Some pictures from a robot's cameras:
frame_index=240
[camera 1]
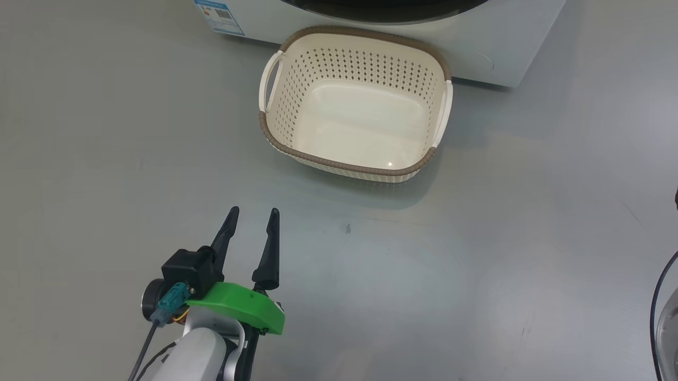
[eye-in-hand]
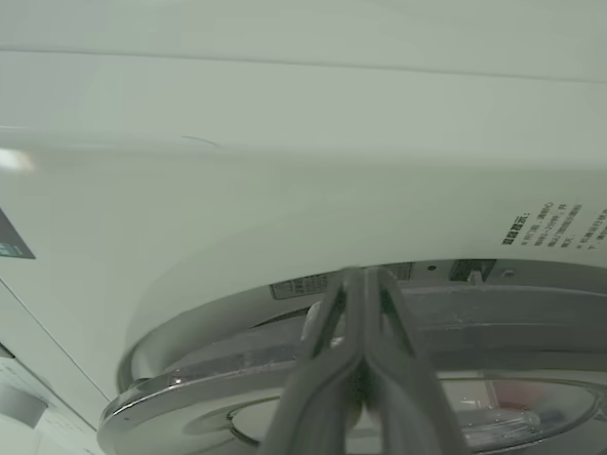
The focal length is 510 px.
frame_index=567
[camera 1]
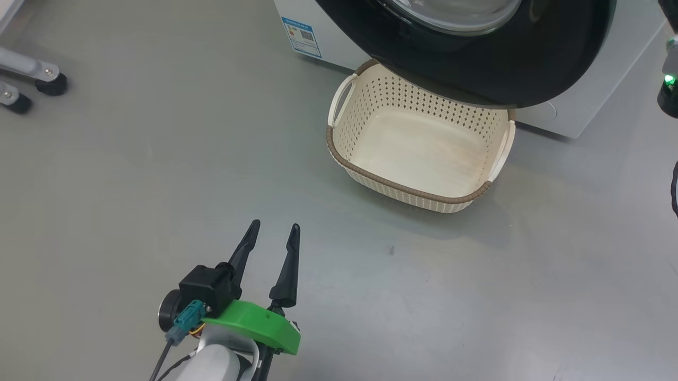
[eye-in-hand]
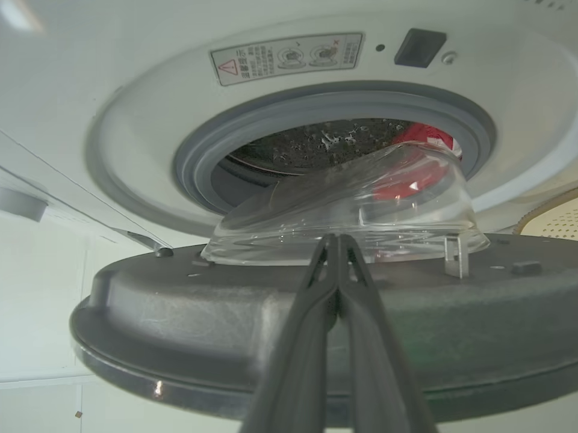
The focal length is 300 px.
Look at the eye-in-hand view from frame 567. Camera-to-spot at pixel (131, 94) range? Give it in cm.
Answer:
The depth is 20.2 centimetres.
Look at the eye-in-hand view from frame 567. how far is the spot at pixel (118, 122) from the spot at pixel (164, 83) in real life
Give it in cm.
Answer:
Looks like 5.4 centimetres.
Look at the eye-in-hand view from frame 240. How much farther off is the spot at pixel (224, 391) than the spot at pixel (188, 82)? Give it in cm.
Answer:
5.6 centimetres behind.
